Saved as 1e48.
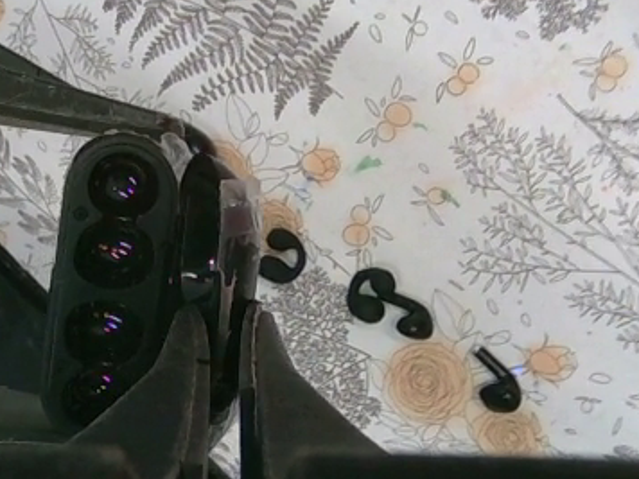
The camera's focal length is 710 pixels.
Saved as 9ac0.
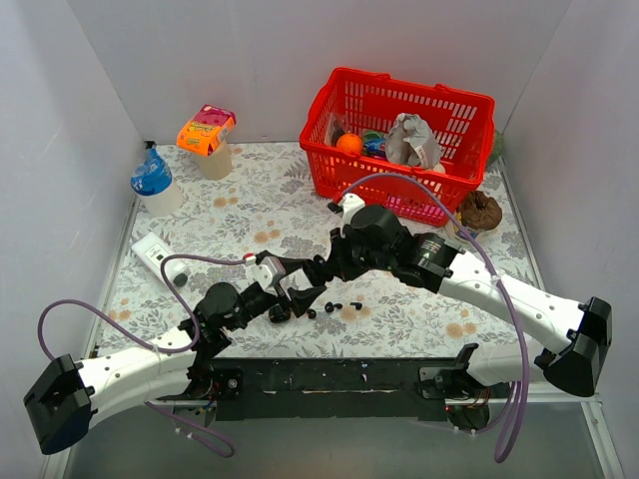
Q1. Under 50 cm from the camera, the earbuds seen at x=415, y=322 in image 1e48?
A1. yes

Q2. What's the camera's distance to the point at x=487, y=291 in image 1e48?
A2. 33.7 cm

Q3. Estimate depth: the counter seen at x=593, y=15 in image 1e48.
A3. 32.5 cm

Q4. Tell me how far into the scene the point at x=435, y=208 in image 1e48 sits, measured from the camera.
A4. 34.1 cm

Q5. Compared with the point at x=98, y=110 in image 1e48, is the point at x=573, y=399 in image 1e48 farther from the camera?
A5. yes

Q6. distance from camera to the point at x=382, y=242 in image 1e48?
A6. 34.7 cm

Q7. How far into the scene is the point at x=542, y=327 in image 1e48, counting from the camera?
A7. 33.3 cm

